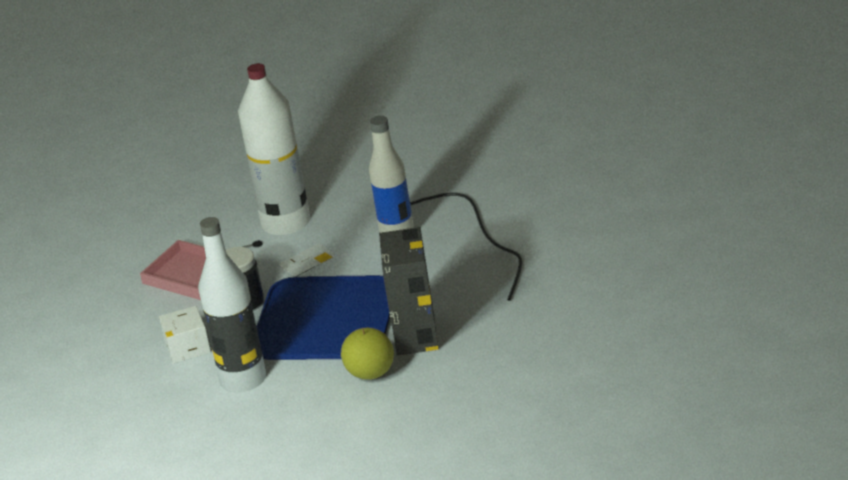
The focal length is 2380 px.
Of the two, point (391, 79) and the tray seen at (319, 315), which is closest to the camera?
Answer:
The tray seen at (319, 315)
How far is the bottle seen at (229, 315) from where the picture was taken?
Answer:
3.69 m
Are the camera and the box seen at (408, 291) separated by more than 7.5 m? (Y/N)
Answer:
N
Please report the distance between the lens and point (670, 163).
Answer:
4.16 m
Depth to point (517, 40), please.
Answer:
4.59 m
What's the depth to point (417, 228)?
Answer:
3.78 m
